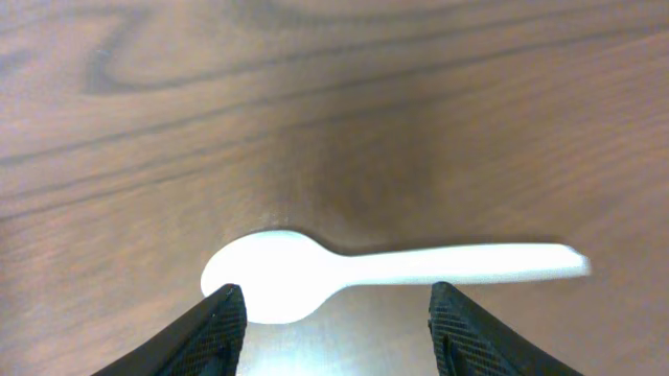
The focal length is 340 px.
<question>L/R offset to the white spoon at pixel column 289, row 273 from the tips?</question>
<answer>2.0 centimetres left</answer>
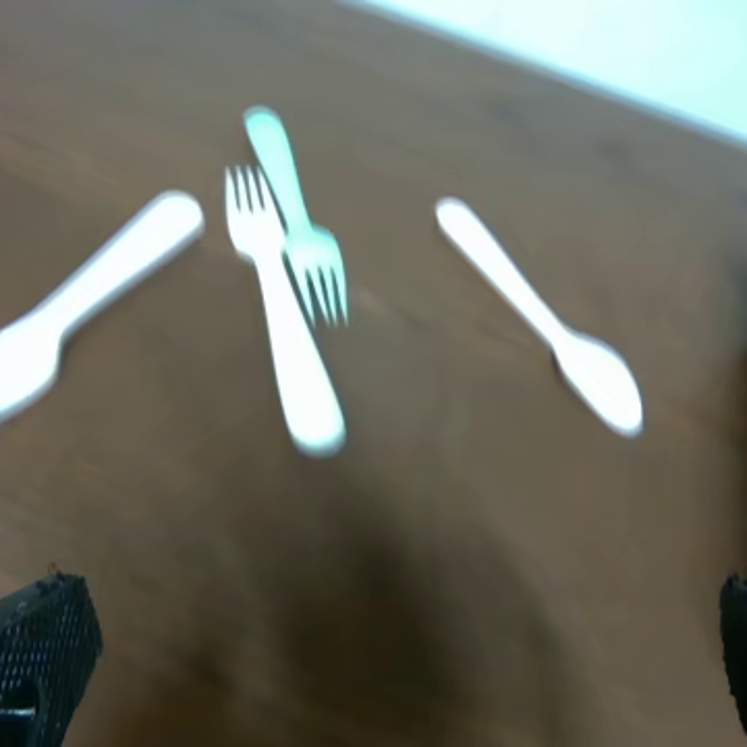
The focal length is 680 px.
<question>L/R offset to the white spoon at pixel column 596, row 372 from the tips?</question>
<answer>9.3 centimetres right</answer>
